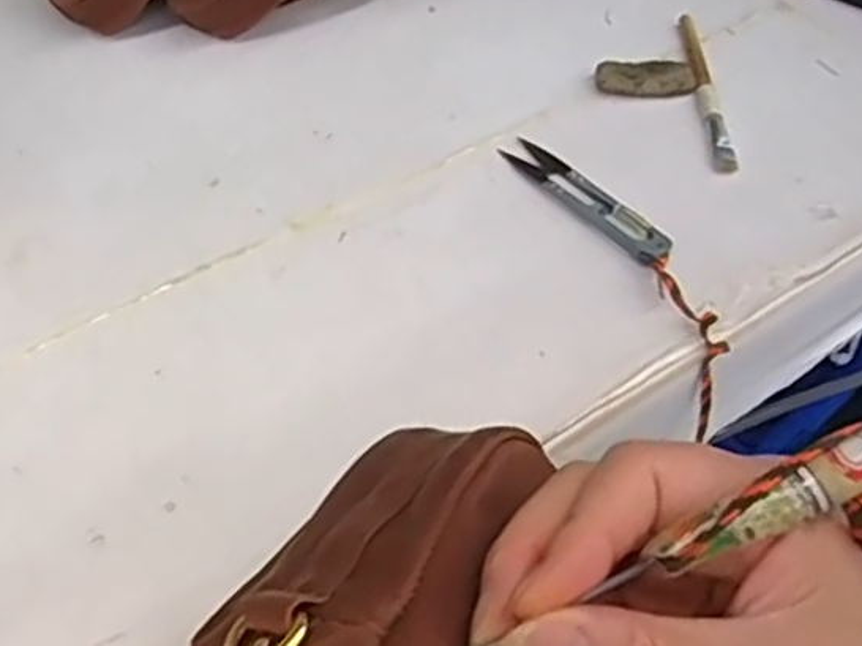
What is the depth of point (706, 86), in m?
0.513
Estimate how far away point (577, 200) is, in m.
0.457
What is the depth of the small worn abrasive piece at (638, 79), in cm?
52.2
